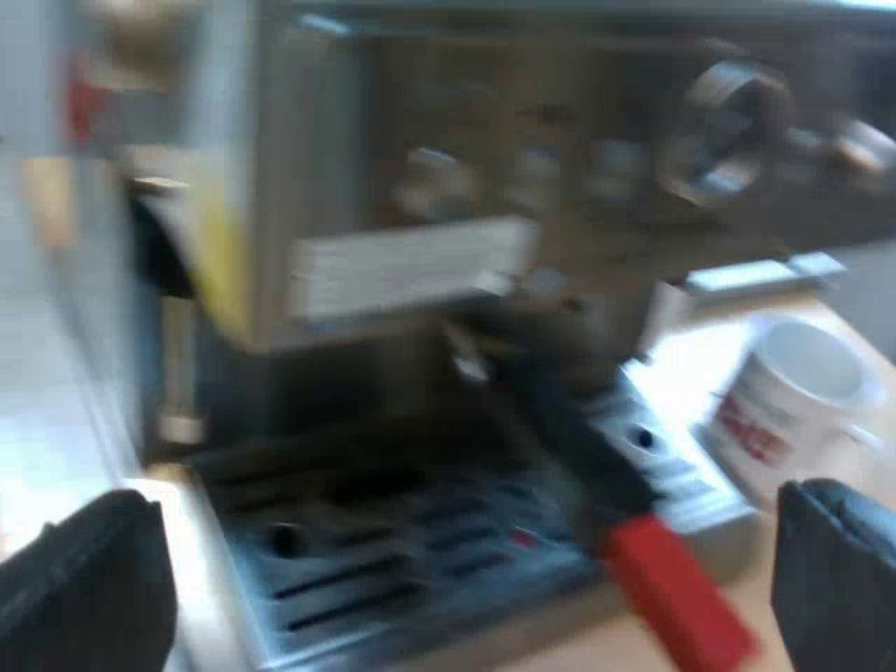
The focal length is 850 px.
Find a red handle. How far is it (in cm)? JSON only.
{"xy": [658, 573], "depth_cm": 24.2}
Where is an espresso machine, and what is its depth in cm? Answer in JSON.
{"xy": [412, 178], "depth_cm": 20.9}
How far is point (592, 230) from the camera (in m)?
0.257
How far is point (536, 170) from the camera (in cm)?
22.9
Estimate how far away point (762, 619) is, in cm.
48.8
